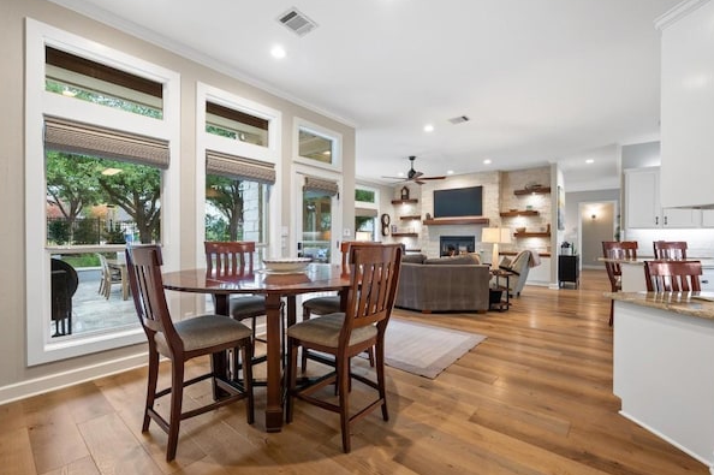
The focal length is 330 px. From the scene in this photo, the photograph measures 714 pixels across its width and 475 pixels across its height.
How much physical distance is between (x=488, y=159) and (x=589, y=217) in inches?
251

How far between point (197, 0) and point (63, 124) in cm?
133

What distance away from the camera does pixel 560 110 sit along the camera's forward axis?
441 centimetres

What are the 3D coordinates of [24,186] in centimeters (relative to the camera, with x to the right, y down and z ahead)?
(-226, -34, 221)

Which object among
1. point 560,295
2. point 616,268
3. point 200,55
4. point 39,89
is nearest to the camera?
point 39,89

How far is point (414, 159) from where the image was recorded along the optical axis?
709cm

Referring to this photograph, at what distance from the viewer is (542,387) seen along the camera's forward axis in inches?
93.5

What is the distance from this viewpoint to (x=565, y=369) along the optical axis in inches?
107

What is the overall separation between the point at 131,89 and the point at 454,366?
12.0 feet

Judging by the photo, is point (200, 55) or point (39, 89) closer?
point (39, 89)

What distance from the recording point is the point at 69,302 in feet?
8.37

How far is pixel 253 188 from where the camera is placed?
3.82 metres

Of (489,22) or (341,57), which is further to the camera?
(341,57)

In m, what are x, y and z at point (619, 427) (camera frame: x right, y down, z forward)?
(1.50, 1.09, 1.88)

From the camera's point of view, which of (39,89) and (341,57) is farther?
(341,57)

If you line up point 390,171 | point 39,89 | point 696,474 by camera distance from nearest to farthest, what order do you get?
point 696,474, point 39,89, point 390,171

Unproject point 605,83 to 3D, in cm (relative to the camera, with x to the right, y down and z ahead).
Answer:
(275, -171, 365)

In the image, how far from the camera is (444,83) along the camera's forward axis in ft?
12.0

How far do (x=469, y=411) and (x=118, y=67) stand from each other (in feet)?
12.1

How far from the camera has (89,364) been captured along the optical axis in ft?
8.13

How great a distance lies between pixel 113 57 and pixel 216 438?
2.93 m

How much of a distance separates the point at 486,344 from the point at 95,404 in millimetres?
3256

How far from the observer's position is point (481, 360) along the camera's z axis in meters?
2.92
